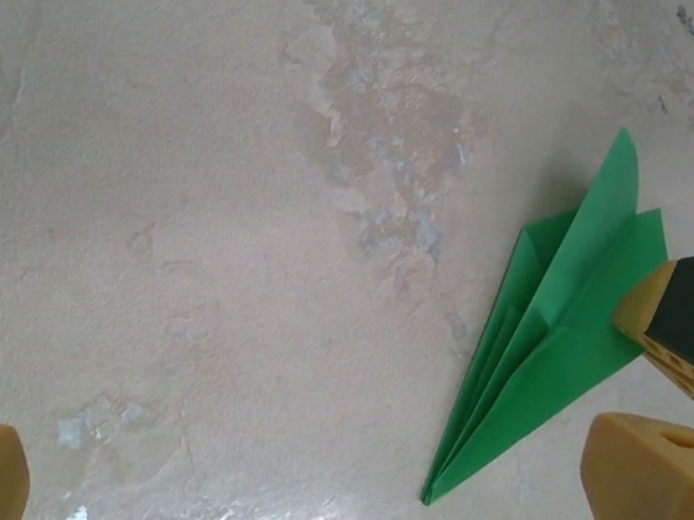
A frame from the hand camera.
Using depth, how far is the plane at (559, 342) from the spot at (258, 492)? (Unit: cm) Around 15.8 centimetres.
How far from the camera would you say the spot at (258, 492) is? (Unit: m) 0.205 metres or so.
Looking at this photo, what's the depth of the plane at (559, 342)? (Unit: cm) About 28.2 centimetres from the camera.
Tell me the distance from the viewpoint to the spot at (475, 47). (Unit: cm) 27.9 centimetres from the camera.
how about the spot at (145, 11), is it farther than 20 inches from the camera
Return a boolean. False
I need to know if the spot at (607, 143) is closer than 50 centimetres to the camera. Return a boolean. True
